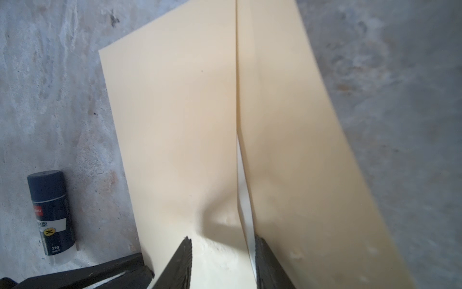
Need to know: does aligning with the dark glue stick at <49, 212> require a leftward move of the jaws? Yes
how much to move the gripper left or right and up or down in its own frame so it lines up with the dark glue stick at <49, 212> 17.9 centimeters left and 3.8 centimeters down.
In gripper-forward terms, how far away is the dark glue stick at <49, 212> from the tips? 6.7 centimeters forward.
